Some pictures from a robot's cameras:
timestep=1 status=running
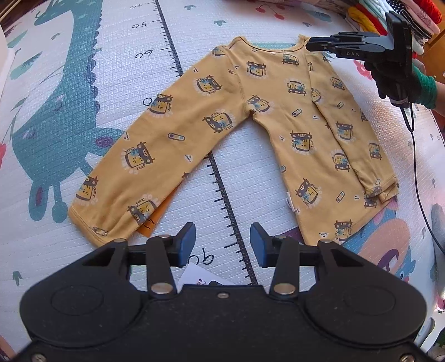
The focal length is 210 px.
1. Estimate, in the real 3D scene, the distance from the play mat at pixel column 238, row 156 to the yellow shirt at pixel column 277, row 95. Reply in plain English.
In the real scene, the play mat at pixel column 238, row 156 and the yellow shirt at pixel column 277, row 95 are separated by 11.8 cm, point to point.
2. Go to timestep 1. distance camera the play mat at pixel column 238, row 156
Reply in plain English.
Seen from the camera, the play mat at pixel column 238, row 156 lies at a depth of 24.7 cm.
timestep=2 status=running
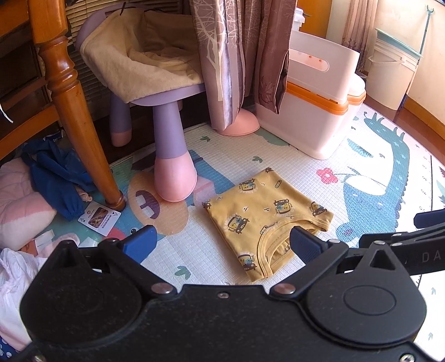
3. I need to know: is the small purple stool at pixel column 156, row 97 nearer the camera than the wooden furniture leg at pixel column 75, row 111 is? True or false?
false
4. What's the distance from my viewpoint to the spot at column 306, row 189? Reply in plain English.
The spot at column 306, row 189 lies at roughly 43.2 cm from the camera.
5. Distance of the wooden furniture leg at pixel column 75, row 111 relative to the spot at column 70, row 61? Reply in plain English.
Measured point to point, the spot at column 70, row 61 and the wooden furniture leg at pixel column 75, row 111 are 6.9 cm apart.
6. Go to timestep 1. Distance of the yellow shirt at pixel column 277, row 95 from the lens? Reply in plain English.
The camera sees the yellow shirt at pixel column 277, row 95 at a depth of 27.9 cm.
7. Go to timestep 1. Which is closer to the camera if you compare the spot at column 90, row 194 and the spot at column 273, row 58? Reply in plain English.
Looking at the spot at column 90, row 194 and the spot at column 273, row 58, the camera sits closer to the spot at column 90, row 194.
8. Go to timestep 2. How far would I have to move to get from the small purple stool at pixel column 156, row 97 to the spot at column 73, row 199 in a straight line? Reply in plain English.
The actual distance between the small purple stool at pixel column 156, row 97 and the spot at column 73, row 199 is close to 25.3 cm.
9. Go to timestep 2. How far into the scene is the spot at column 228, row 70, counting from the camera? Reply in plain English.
The estimated depth of the spot at column 228, row 70 from the camera is 33.5 cm.
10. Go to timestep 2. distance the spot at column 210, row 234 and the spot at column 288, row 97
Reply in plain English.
Straight-line distance, the spot at column 210, row 234 to the spot at column 288, row 97: 36.3 cm.
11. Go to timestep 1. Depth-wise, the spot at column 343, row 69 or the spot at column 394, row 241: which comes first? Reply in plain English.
The spot at column 343, row 69 and the spot at column 394, row 241 differ in depth, and the closer of them is the spot at column 394, row 241.
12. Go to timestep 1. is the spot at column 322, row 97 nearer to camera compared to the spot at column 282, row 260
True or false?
false
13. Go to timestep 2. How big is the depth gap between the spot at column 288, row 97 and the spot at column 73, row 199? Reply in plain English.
The difference in camera distance, the spot at column 288, row 97 minus the spot at column 73, row 199, is 13.6 cm.
